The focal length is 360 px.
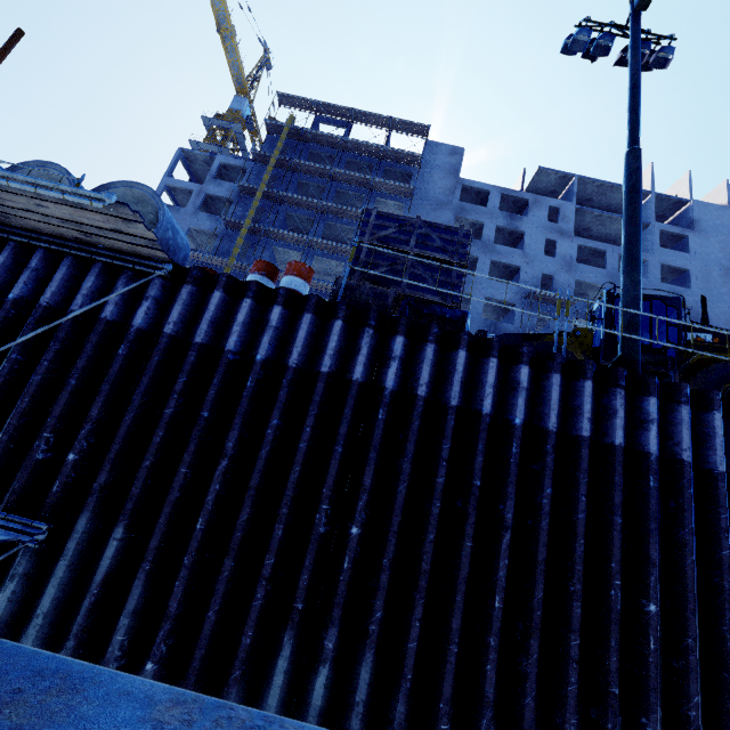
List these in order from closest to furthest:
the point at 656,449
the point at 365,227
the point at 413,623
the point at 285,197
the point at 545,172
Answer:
the point at 413,623 < the point at 656,449 < the point at 365,227 < the point at 285,197 < the point at 545,172

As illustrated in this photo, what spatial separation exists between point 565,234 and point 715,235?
607 inches

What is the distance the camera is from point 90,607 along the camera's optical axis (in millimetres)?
4484

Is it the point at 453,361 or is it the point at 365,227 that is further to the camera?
the point at 365,227

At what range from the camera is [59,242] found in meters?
5.85

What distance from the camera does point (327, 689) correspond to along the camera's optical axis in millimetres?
4383

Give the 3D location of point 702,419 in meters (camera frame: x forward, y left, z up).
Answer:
(5.66, -5.23, -0.84)

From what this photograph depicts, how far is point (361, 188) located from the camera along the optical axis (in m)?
36.1

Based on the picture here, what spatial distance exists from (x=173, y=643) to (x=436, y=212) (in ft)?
122

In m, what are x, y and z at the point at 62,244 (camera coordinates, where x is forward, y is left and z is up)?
(6.10, 5.06, 2.01)

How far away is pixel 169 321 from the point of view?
566cm

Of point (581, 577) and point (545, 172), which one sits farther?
point (545, 172)

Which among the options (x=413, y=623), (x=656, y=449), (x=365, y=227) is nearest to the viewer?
(x=413, y=623)

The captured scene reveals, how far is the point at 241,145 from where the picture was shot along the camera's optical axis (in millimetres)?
53750

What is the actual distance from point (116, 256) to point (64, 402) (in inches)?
93.3

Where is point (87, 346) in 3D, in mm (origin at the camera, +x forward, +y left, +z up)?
(5480, 4170, 283)

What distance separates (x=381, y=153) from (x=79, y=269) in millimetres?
36829

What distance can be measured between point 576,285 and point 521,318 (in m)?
8.48

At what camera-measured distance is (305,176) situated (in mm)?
36281

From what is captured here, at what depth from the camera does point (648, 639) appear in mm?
4652

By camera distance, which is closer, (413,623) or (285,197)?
(413,623)

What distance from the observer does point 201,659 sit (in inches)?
172

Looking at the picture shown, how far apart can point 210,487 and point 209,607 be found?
4.67 feet
